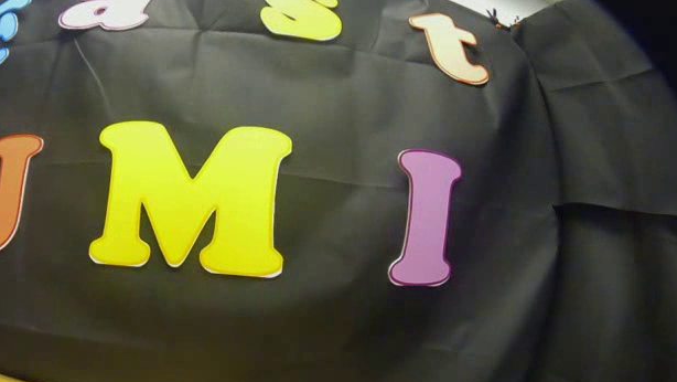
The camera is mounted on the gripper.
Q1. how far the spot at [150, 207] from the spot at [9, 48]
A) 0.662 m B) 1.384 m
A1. A

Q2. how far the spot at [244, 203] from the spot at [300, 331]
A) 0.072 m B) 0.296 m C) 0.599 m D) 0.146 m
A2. B

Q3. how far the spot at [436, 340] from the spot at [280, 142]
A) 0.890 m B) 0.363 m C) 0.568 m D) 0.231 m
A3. C

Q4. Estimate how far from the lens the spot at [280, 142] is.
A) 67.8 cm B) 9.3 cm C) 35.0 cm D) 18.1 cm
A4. A

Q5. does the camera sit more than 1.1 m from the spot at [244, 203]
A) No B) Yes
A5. A

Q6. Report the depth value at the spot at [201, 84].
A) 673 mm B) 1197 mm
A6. A

